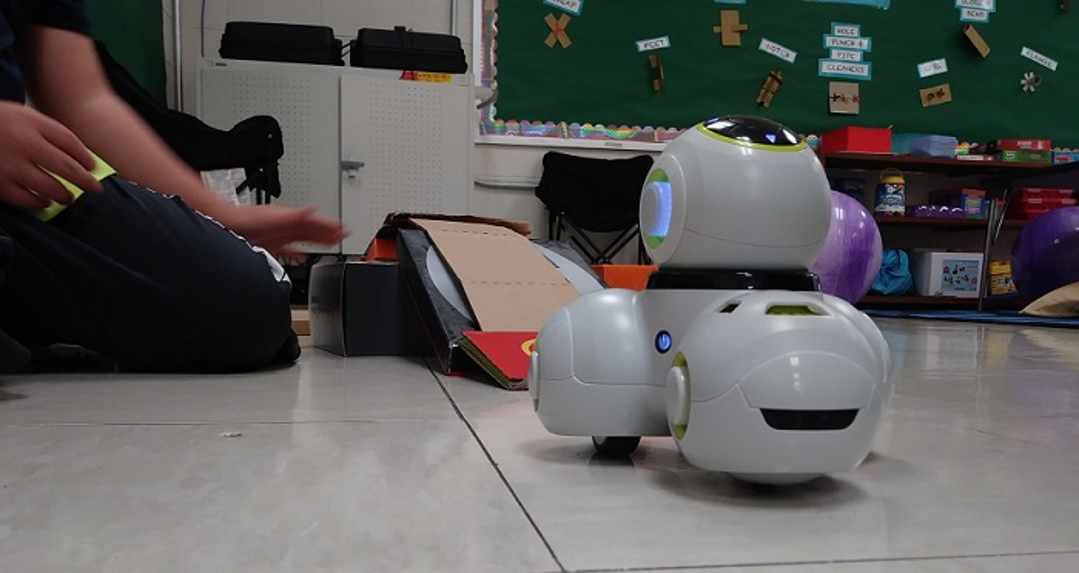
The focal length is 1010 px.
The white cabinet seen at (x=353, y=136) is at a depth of 3.44 m.
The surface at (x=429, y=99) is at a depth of 3.47 m.
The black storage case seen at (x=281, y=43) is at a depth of 3.41 m.
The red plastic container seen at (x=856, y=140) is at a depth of 4.03 m.
